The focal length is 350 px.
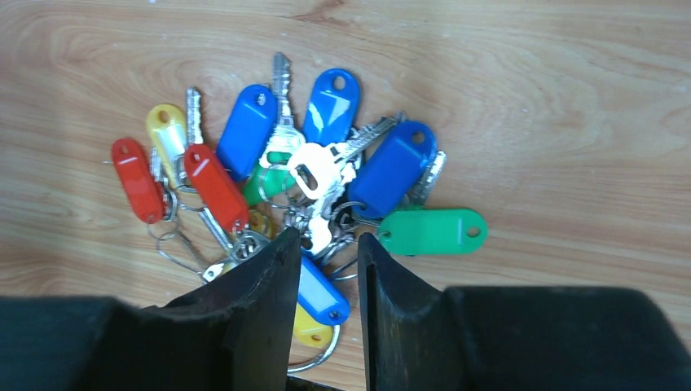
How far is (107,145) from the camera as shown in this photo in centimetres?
19.3

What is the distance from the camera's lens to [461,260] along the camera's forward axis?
6.56 inches

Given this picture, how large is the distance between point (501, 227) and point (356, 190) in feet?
0.223

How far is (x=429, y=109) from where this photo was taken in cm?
15.0

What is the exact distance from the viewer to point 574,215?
14.9cm

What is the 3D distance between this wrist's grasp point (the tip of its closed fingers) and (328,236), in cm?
2.1

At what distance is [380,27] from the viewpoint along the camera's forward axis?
14.4cm

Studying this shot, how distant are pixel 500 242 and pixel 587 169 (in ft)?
0.151

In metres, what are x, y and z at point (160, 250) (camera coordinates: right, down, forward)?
(-0.108, 0.034, 0.206)

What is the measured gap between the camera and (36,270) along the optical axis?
0.778ft

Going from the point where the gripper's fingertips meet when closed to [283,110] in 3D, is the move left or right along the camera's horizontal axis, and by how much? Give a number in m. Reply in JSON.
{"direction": "left", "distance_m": 0.021}

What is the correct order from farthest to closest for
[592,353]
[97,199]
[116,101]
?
[97,199], [116,101], [592,353]

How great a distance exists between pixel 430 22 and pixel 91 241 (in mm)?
230

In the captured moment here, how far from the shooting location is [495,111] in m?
0.144

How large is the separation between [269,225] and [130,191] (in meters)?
0.082

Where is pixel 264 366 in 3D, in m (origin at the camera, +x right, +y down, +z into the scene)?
(-0.018, 0.041, 0.082)

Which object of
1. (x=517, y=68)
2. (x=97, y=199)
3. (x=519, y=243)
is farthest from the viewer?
(x=97, y=199)

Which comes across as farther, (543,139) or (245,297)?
(543,139)

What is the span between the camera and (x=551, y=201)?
0.150 metres

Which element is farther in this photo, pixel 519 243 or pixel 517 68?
pixel 519 243

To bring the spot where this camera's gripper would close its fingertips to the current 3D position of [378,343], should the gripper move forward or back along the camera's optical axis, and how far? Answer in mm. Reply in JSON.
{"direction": "back", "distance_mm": 83}

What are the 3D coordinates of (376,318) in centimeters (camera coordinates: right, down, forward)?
(0.7, 2.6, 7.2)

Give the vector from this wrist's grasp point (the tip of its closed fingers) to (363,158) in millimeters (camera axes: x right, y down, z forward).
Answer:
(16, -34, 12)

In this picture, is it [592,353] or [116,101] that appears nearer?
[592,353]

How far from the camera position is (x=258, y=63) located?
16.0cm

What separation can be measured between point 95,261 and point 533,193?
0.254 meters
